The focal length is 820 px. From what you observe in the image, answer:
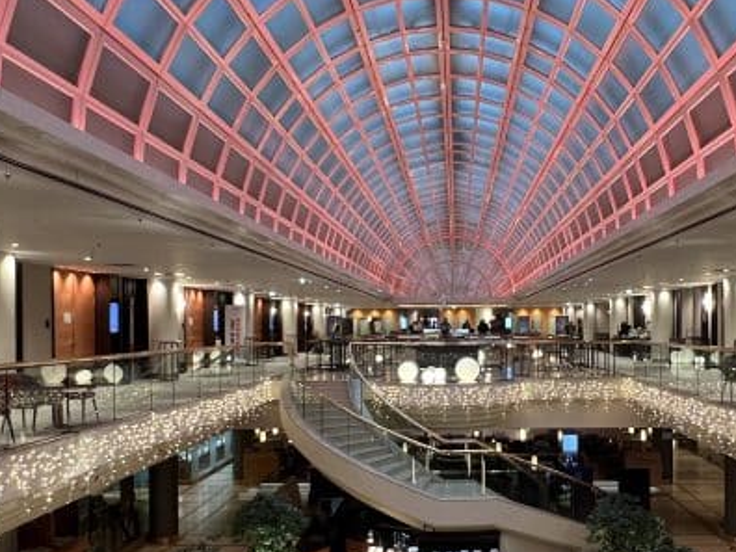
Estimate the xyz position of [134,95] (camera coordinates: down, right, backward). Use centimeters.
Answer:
(-340, -438, -1663)

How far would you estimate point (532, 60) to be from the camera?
84.8ft

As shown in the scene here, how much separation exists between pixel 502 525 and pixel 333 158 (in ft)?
63.4

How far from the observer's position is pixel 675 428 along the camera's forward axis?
2009 cm

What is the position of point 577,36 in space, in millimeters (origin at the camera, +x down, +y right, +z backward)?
(-6182, 5506, -21433)

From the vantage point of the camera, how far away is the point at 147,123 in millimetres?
17202

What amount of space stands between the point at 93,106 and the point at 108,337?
1569 centimetres

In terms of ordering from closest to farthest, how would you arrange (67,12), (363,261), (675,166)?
(67,12), (675,166), (363,261)

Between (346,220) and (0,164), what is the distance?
3346 cm

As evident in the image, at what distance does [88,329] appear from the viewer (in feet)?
92.3

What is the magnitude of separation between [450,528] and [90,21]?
1222cm

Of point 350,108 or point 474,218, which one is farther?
point 474,218

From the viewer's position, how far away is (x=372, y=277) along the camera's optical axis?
193ft

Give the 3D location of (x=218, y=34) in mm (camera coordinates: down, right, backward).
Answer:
(-5155, -3125, -18637)

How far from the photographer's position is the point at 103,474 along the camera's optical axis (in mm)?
13639

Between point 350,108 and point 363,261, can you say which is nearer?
point 350,108

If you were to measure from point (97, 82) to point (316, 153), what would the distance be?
1673 cm

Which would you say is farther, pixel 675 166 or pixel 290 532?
pixel 675 166

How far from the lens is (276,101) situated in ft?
78.7

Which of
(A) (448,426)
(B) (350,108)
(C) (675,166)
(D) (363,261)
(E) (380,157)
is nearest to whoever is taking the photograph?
(C) (675,166)

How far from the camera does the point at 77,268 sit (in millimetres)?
26771

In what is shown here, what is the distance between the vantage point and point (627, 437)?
31540 millimetres

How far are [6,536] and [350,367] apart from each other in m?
11.1
